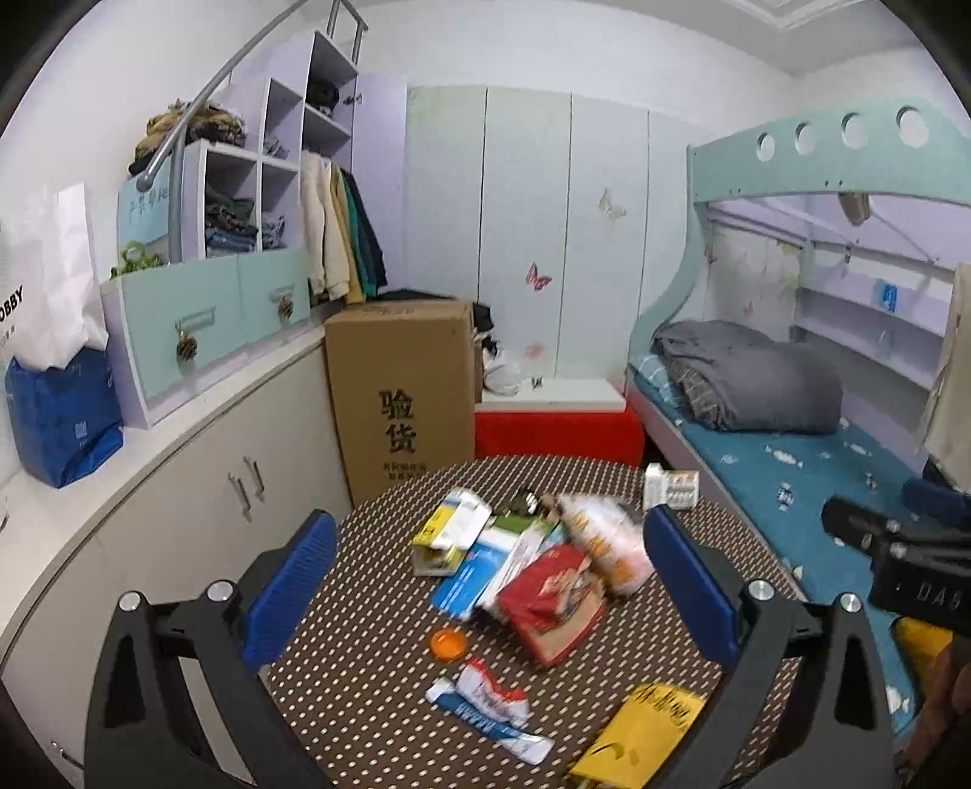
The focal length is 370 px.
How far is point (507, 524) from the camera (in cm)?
41.3
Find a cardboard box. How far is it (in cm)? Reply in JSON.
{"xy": [399, 360], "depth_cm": 108.1}
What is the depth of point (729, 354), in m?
1.339
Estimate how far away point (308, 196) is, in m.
0.999
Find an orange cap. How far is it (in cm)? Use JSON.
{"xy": [449, 645], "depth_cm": 27.7}
